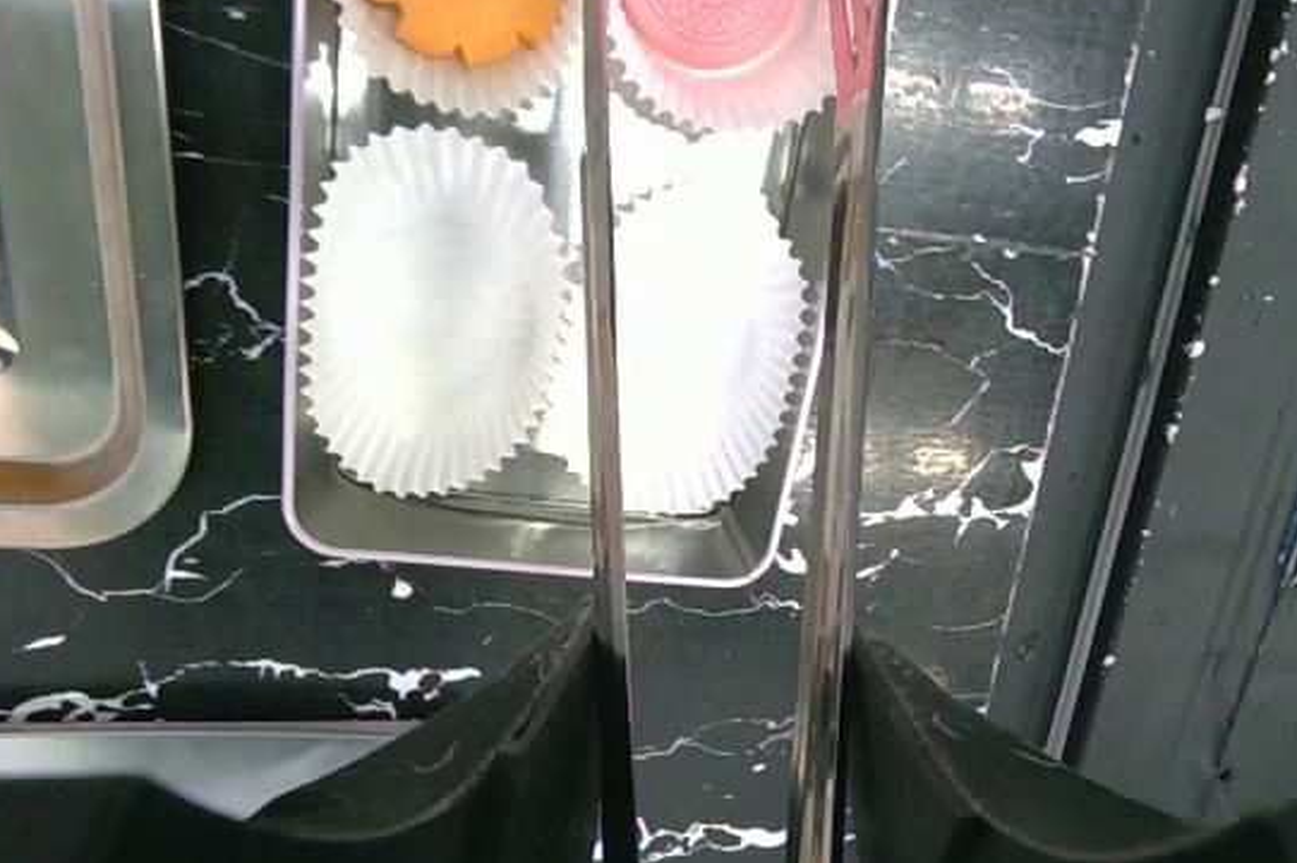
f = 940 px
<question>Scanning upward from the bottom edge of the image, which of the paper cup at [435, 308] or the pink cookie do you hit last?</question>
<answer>The pink cookie</answer>
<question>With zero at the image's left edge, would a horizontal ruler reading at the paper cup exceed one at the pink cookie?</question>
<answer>No</answer>
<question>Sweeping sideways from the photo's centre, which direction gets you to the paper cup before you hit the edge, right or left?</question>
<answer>Left</answer>
